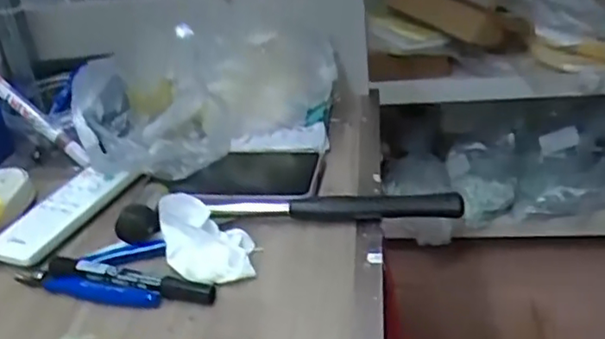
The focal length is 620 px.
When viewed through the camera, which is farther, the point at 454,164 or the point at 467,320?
the point at 454,164

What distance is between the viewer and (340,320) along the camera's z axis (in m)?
0.404

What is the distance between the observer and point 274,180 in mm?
678

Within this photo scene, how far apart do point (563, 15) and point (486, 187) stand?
0.400 m

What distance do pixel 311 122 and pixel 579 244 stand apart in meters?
1.053

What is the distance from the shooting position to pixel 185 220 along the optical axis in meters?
0.467

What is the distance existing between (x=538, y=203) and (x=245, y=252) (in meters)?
1.106

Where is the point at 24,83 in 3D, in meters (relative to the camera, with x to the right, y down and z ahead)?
(-0.304, -0.094, 0.680)

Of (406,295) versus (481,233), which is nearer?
(406,295)

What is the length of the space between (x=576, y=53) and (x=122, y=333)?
1158 millimetres

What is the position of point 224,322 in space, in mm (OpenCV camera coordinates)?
(-51, 101, 412)

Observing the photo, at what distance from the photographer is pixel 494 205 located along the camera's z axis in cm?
141.3

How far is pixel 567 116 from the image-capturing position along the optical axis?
4.596 ft

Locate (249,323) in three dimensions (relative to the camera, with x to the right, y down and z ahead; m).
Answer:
(-0.034, 0.100, 0.405)

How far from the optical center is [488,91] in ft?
4.417

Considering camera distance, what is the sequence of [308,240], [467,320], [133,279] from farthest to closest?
[467,320] → [308,240] → [133,279]

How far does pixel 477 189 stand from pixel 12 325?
114.4 centimetres

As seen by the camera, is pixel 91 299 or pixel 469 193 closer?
pixel 91 299

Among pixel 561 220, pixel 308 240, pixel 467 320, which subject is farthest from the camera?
pixel 561 220

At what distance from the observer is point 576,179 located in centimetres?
139.8

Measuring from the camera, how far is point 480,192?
1.409 metres

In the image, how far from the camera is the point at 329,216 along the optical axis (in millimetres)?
493

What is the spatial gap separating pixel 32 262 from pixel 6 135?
193mm
